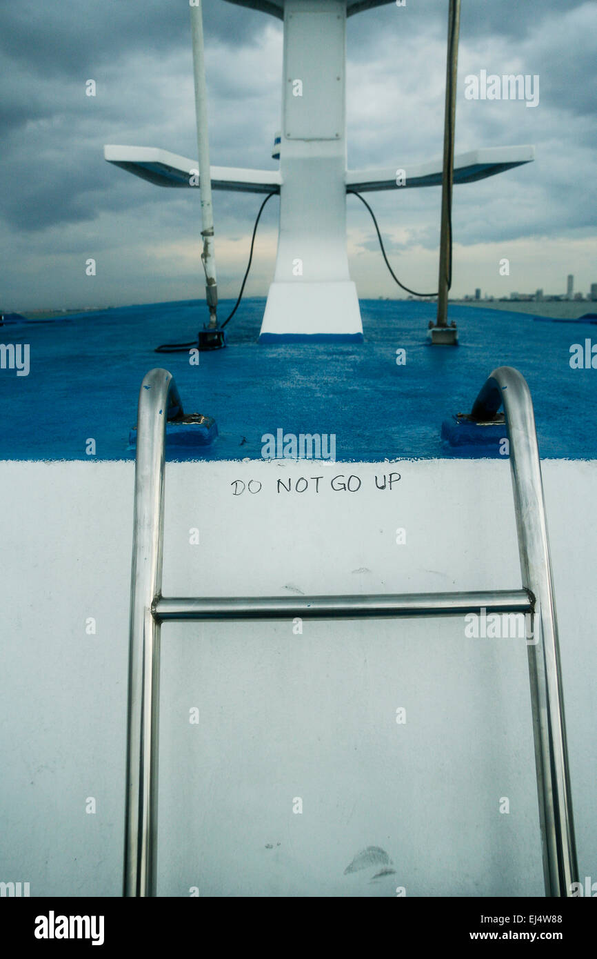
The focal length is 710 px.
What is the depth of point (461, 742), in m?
0.721
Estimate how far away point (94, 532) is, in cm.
75.7
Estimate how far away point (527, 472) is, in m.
0.611
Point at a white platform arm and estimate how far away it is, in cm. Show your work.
Position in the image: (432, 170)
Endpoints: (346, 185), (533, 154)
Span in pixels = sqrt((533 - 346)^2 + (185 - 154)^2) = 190 px
Actual span ≈ 60.9 cm
Depth = focal length * actual span / span in pixels = 710 * 60.9 / 190 = 227.6 cm
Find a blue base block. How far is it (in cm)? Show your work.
Position in the image: (185, 435)
Endpoints: (128, 440), (216, 432)
Span in pixels = sqrt((216 - 128)^2 + (440 - 432)^2) = 88 px
Actual span ≈ 10.5 cm
Depth = focal length * actual span / span in pixels = 710 * 10.5 / 88 = 84.7 cm
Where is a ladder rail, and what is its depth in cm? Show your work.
Position in the image: (547, 624)
Endpoints: (509, 366), (567, 892)
Span in pixels = sqrt((567 - 509)^2 + (892 - 366)^2) = 529 px
Actual span ≈ 43.4 cm
Depth = focal length * actual span / span in pixels = 710 * 43.4 / 529 = 58.2 cm
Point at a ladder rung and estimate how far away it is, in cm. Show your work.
Position in the image: (341, 604)
Endpoints: (152, 610), (531, 601)
Span in pixels = sqrt((531 - 152)^2 + (610 - 601)^2) = 379 px
Actual span ≈ 31.8 cm
Depth = focal length * actual span / span in pixels = 710 * 31.8 / 379 = 59.6 cm
